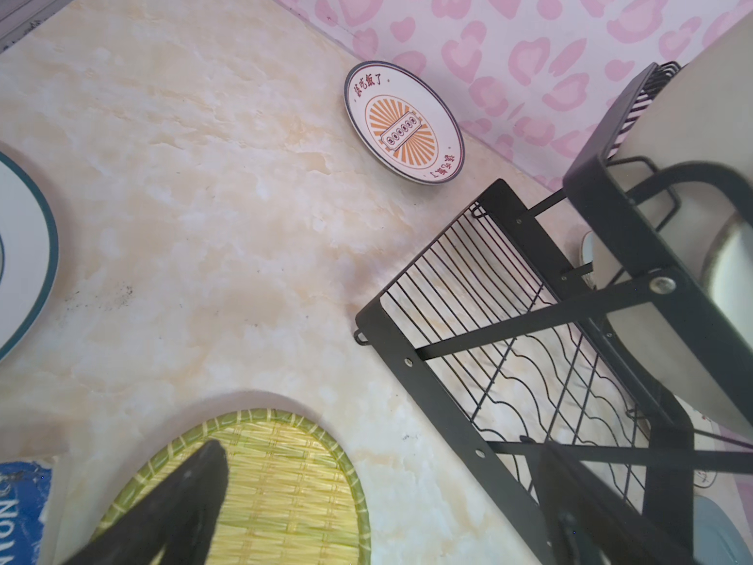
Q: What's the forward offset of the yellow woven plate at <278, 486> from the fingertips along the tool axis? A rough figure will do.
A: 4 in
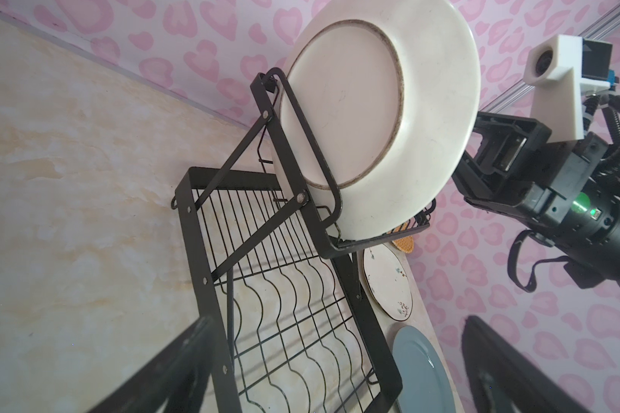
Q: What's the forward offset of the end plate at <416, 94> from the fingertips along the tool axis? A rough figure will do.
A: 5 in
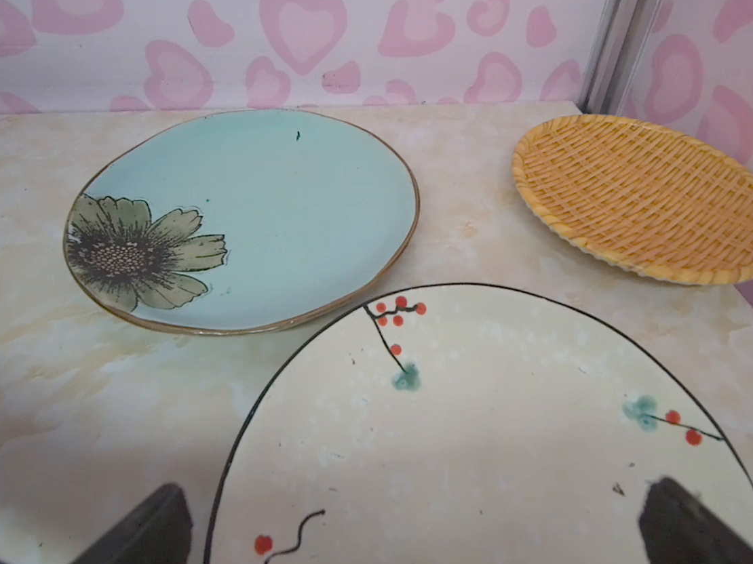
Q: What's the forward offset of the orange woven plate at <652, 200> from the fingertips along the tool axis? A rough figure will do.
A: 9 in
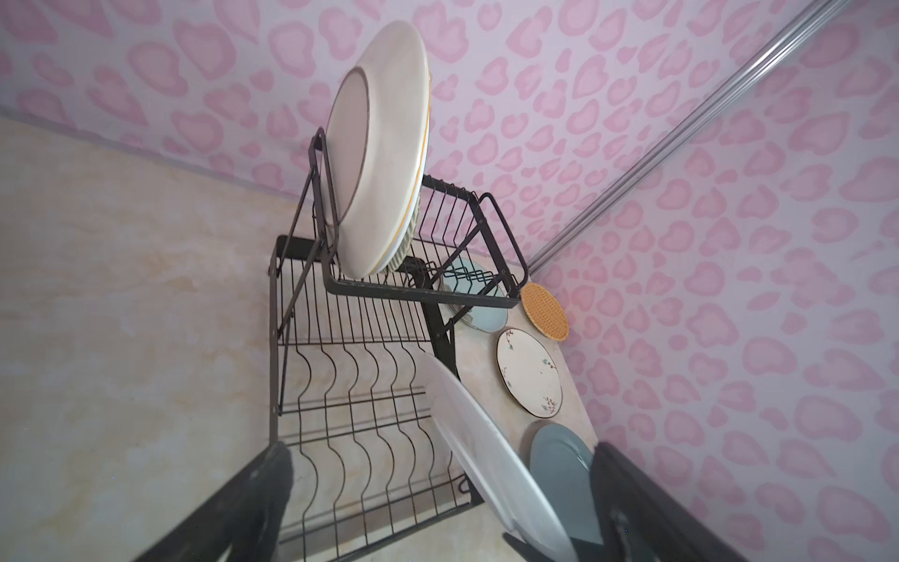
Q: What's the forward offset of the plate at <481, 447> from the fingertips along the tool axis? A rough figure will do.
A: 3 in
